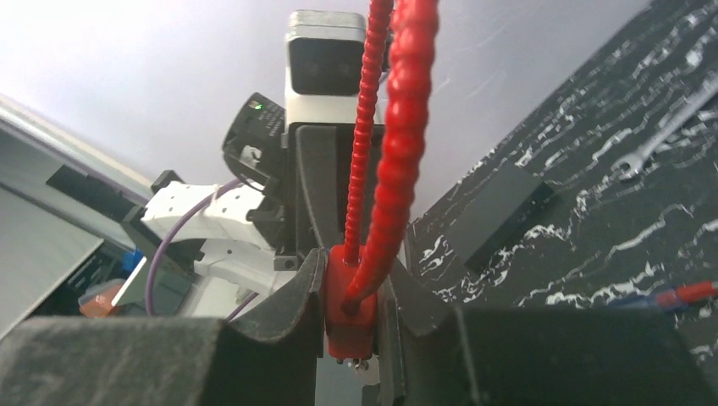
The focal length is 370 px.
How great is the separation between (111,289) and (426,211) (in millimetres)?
2237

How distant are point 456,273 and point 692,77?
377 millimetres

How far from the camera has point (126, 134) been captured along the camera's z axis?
0.758 m

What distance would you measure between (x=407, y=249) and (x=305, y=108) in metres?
0.565

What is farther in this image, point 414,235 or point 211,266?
point 414,235

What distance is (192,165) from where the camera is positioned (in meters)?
0.793

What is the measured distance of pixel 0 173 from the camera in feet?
9.242

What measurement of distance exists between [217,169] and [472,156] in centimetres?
53.8

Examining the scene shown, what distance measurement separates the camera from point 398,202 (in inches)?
2.43

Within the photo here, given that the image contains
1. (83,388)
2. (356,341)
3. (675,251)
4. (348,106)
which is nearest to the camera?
(83,388)

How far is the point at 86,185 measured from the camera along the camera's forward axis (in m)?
0.803

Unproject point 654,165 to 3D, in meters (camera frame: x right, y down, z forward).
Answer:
(0.322, -0.045, 0.397)

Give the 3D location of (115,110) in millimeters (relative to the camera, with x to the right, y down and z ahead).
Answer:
(-490, -194, 730)

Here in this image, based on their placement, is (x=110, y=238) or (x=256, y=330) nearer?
(x=256, y=330)

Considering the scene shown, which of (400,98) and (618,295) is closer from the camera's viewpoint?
(400,98)

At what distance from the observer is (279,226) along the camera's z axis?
0.342 meters

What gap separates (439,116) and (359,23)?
0.556 m

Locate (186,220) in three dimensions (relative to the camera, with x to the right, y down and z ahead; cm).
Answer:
(-19.3, 1.5, 40.8)

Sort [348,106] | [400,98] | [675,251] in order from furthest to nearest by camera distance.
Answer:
1. [675,251]
2. [348,106]
3. [400,98]

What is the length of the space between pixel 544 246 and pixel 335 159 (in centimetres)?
36.5

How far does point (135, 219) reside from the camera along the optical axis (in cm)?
43.1

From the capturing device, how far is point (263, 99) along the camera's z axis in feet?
0.947

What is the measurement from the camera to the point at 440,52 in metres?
0.658
